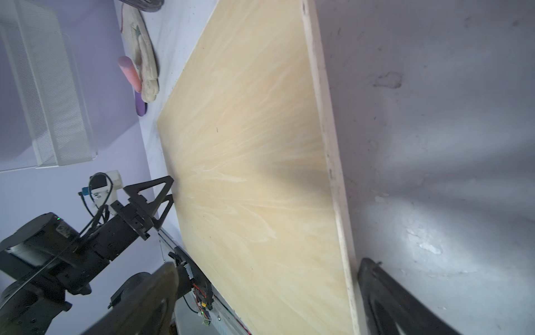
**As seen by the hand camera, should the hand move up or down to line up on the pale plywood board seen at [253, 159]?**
up

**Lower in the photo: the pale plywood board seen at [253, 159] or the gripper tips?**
the gripper tips

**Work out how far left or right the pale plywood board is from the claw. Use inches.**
0.4 left

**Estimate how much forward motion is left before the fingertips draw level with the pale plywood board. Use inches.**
2.7

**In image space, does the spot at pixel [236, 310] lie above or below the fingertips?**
below

